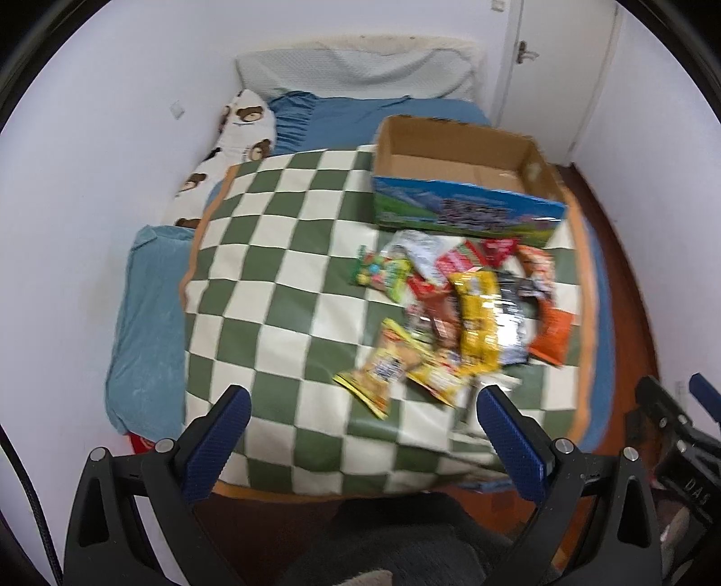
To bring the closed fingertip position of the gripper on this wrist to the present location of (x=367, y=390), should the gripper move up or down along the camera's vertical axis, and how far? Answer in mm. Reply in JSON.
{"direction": "down", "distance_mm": 89}

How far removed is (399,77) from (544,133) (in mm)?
1228

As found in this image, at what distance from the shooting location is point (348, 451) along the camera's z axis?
14.79 inches

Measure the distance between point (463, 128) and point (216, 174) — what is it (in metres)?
0.978

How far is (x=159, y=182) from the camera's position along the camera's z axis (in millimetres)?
795

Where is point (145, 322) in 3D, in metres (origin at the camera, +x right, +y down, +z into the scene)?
(-0.642, 0.052, 0.657)

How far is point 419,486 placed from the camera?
1.251 feet

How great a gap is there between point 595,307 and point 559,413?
0.750ft

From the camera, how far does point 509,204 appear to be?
351mm

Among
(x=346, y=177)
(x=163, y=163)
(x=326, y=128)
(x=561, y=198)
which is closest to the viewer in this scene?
(x=561, y=198)

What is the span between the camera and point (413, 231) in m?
0.439

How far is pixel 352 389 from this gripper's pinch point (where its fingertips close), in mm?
278

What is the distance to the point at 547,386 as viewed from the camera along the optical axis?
38.1 cm

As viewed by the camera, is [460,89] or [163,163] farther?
[460,89]

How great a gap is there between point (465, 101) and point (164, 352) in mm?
1802

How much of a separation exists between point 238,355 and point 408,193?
367mm

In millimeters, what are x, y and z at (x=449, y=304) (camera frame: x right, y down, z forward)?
(139, -1, 412)

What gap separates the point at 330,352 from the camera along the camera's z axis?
1.381 ft

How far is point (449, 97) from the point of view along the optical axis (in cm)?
124.2

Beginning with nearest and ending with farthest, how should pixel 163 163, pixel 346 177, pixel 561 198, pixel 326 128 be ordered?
pixel 561 198 < pixel 346 177 < pixel 163 163 < pixel 326 128

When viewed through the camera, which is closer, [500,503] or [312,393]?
[312,393]

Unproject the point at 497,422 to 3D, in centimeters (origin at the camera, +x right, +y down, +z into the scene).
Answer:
(5.9, 5.0, 10.0)

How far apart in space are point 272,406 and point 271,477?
0.125m

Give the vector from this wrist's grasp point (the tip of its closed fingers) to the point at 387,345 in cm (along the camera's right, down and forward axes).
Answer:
(4.3, 2.7, 28.7)

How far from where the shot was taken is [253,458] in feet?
1.221

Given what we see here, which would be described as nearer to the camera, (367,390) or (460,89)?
(367,390)

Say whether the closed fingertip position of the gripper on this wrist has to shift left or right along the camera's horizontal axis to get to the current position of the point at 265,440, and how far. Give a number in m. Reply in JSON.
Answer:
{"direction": "left", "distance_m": 0.145}
